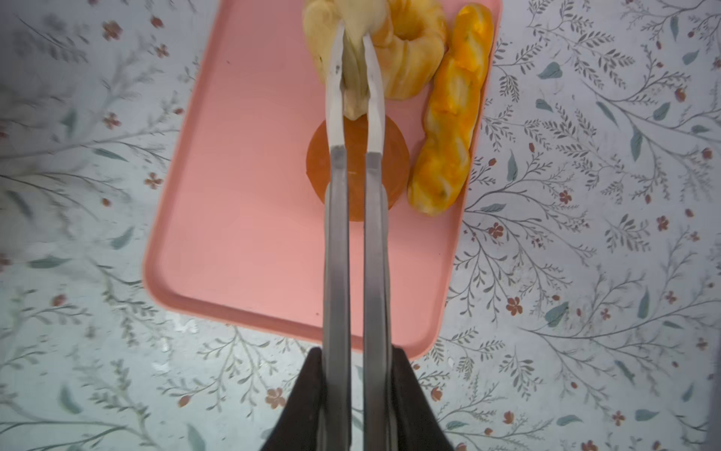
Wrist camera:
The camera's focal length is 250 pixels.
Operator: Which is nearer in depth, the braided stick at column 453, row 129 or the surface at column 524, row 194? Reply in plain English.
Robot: Out of the braided stick at column 453, row 129 and the surface at column 524, row 194, closest to the camera is the braided stick at column 453, row 129.
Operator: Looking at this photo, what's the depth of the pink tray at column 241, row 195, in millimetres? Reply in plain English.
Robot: The pink tray at column 241, row 195 has a depth from the camera of 234 mm.
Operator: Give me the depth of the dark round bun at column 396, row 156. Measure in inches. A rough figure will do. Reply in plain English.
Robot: The dark round bun at column 396, row 156 has a depth from the camera of 8 in.
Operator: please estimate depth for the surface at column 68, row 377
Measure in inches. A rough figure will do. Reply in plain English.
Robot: From the lens, the surface at column 68, row 377 is about 8 in away.
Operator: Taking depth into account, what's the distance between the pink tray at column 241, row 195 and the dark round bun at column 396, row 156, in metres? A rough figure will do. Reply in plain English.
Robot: A straight line from the pink tray at column 241, row 195 to the dark round bun at column 396, row 156 would be 0.15 m long.
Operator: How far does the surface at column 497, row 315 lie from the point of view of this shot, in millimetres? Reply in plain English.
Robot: The surface at column 497, row 315 lies at roughly 261 mm from the camera.
